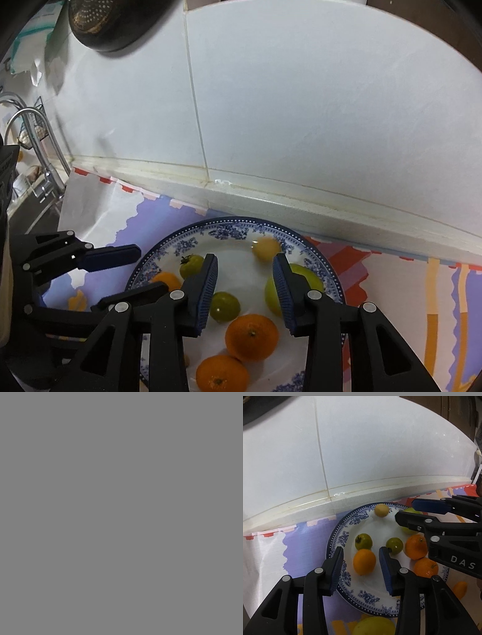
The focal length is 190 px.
The spot at pixel [235, 128] or the spot at pixel [282, 222], farther from camera? Use a full sentence. Answer: Between the spot at pixel [235, 128] and the spot at pixel [282, 222], the more distant from the lens is the spot at pixel [282, 222].
What depth would a depth sensor at the camera report for the spot at pixel [127, 114]? I need it in mm. Use a full sentence. Answer: As far as I can tell, the spot at pixel [127, 114] is 217mm from the camera.
Identify whichever of the spot at pixel [259, 134] and the spot at pixel [236, 169] lies farther from the camera. Use a full sentence. Answer: Measured from the camera, the farther of the spot at pixel [259, 134] and the spot at pixel [236, 169] is the spot at pixel [236, 169].
how far apart the spot at pixel [282, 222] and the spot at pixel [138, 252]
I need it in mm. Use a full sentence. Answer: The distance of the spot at pixel [282, 222] from the spot at pixel [138, 252] is about 154mm.
